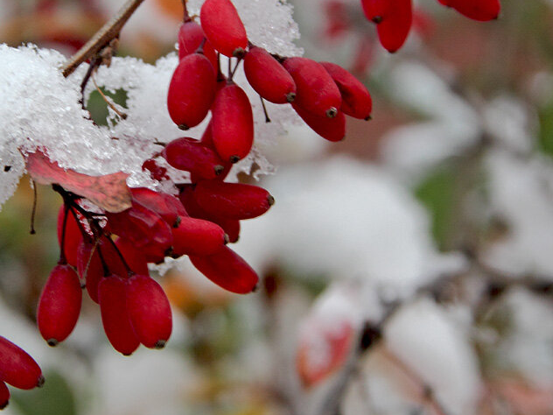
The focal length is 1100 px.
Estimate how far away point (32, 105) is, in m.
0.133
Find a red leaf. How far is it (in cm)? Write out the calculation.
Position in the image: (82, 182)
Endpoints: (26, 160), (132, 201)
Size in the image = √((132 − 26)² + (201 − 160)²) = 114 px
Real size ≈ 1.3 cm
Depth = focal length × real size ÷ size in the image = 1100 × 1.3 ÷ 114 = 12.5 cm
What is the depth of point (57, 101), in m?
0.134
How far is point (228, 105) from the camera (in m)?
0.136
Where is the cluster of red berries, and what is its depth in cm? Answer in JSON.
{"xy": [206, 166], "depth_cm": 13.6}
